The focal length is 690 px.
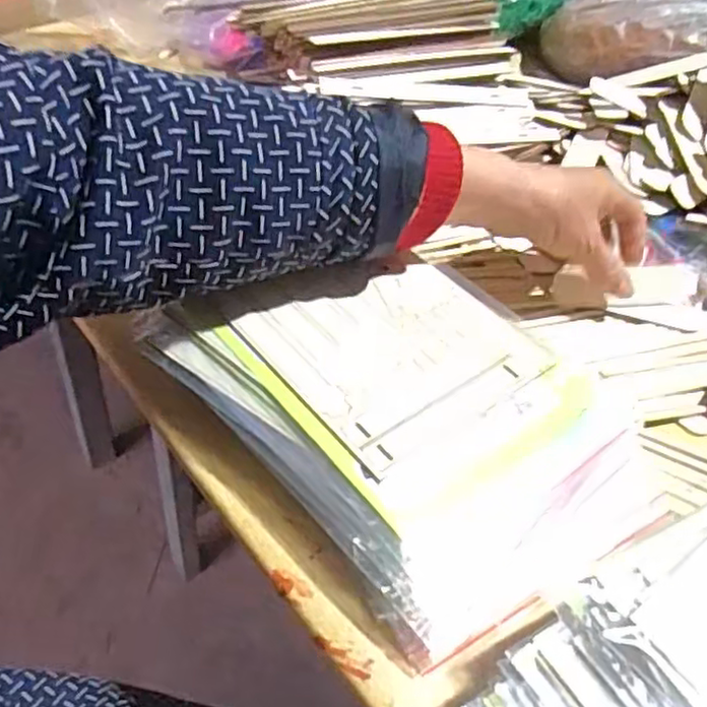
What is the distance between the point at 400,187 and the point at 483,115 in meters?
0.303

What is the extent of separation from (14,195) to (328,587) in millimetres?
220

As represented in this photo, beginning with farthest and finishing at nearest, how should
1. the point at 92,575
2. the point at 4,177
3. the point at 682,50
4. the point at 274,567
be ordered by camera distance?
the point at 92,575
the point at 682,50
the point at 274,567
the point at 4,177

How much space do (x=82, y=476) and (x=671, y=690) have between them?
3.489 ft

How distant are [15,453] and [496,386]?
39.73 inches

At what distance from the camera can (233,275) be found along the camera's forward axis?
0.356m

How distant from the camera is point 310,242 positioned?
14.14 inches

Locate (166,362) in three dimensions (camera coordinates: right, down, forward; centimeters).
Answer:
(-10.2, 0.5, 37.4)

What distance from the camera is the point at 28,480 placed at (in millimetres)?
1119

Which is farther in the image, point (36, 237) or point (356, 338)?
point (356, 338)

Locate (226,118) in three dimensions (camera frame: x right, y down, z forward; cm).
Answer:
(-5.9, -10.9, 31.9)

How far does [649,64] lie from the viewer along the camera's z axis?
687 mm

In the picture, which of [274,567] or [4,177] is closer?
[4,177]

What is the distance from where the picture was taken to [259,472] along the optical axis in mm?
372

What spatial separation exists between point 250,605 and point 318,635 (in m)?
0.750

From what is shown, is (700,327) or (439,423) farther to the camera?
(700,327)

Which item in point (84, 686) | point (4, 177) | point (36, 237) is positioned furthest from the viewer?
point (84, 686)

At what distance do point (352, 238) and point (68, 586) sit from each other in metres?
0.895

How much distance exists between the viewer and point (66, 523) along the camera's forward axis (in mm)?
1097

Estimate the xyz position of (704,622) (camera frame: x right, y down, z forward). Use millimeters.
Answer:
(131, 100, 257)

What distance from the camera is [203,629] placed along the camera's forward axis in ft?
3.288

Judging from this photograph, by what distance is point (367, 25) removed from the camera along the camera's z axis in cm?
59.9

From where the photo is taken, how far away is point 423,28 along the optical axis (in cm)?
62.8
